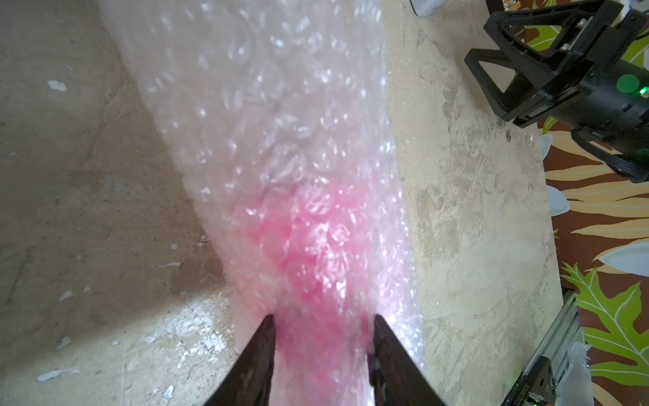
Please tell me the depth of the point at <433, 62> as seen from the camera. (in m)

0.27 meters

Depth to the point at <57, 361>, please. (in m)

0.10 meters

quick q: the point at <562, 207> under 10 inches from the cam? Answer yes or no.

No

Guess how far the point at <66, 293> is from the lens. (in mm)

107 millimeters

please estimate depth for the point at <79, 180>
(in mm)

111 millimeters

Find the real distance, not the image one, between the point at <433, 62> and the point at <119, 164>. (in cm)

32 centimeters

